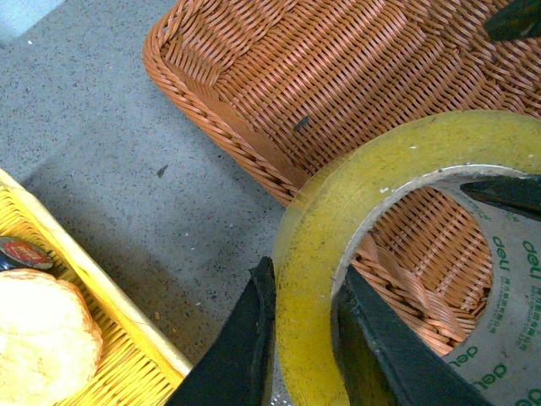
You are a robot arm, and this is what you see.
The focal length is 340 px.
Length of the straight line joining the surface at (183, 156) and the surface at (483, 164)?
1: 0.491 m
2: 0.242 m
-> 2: 0.242 m
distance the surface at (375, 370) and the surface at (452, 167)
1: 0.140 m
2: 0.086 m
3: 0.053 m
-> 3: 0.053 m
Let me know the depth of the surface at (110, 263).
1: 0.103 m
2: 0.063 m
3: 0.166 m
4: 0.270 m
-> 4: 0.270 m
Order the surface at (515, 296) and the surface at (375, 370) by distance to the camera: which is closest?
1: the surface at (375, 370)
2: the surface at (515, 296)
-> 1: the surface at (375, 370)
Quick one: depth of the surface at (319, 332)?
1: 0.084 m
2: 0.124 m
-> 1: 0.084 m
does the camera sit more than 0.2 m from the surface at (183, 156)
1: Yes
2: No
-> 1: Yes
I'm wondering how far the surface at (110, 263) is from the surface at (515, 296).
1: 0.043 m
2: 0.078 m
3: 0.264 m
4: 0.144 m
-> 3: 0.264 m
